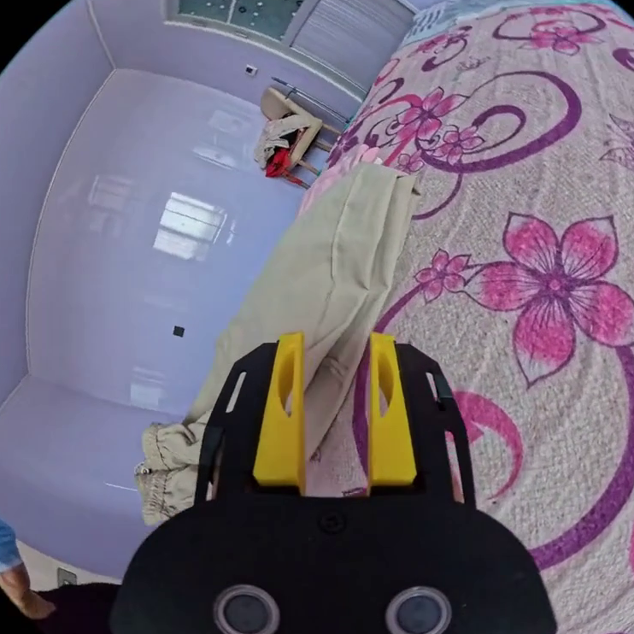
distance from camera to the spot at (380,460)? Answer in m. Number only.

0.059

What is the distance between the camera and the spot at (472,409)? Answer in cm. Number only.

11.5

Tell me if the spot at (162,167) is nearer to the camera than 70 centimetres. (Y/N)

N.

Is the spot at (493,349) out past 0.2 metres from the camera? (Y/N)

N.

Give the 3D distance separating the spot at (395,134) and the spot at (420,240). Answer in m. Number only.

0.214

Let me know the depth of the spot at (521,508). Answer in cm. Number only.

6.6

